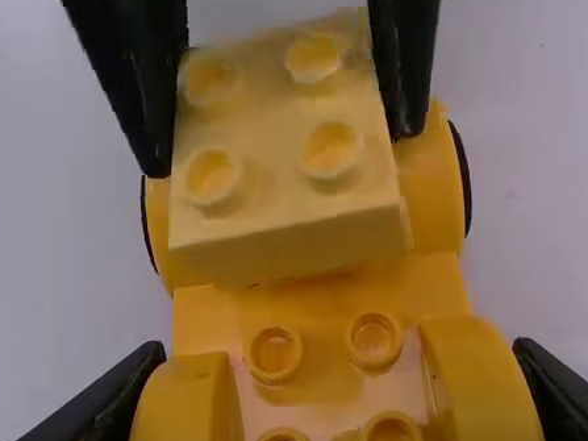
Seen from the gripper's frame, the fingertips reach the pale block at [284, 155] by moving 0.8 centimeters left, 4.5 centimeters up and 0.4 centimeters back.
